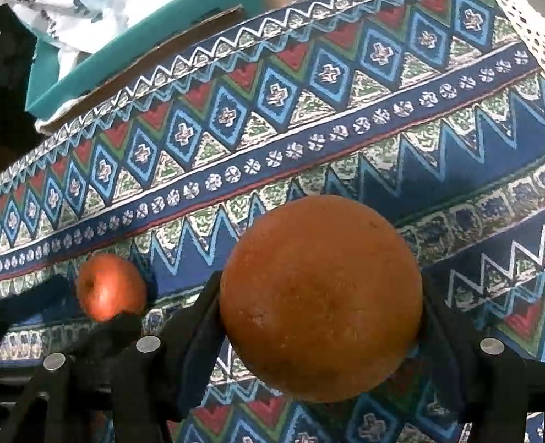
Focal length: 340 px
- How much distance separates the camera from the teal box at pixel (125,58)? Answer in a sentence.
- The camera sees the teal box at pixel (125,58) at a depth of 357 mm.
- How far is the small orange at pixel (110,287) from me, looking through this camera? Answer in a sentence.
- The small orange at pixel (110,287) sits 182 mm from the camera.
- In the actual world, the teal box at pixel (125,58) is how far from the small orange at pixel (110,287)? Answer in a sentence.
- As the crow flies, the teal box at pixel (125,58) to the small orange at pixel (110,287) is 306 mm.
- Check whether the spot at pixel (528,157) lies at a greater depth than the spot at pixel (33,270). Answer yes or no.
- no
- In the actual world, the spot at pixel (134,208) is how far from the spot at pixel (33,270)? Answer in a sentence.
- The segment joining the spot at pixel (134,208) and the spot at pixel (33,270) has a length of 136 mm.
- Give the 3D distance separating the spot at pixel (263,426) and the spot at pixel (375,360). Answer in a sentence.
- The actual distance between the spot at pixel (263,426) and the spot at pixel (375,360) is close to 121 mm.
